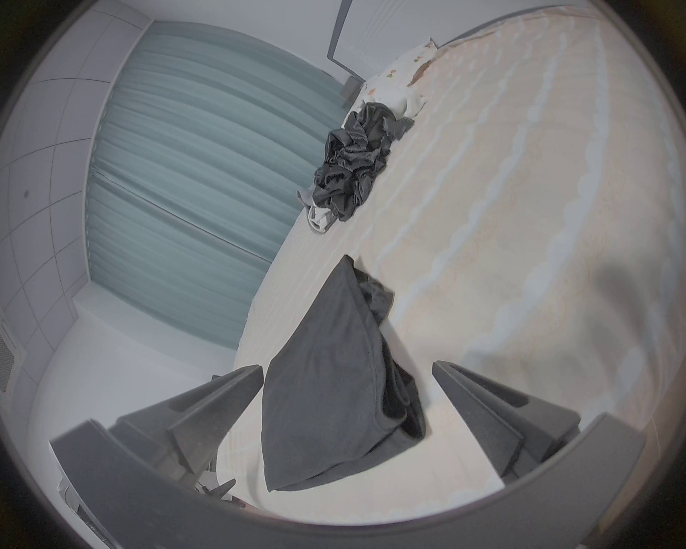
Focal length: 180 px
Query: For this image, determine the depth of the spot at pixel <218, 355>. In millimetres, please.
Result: Looks like 2125 millimetres.
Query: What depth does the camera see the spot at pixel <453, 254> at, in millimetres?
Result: Around 143 millimetres.
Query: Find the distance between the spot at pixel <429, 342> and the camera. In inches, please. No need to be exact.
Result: Looks like 5 inches.
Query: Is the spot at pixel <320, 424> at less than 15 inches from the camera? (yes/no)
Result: yes
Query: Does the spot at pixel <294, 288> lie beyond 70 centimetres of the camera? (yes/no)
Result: no
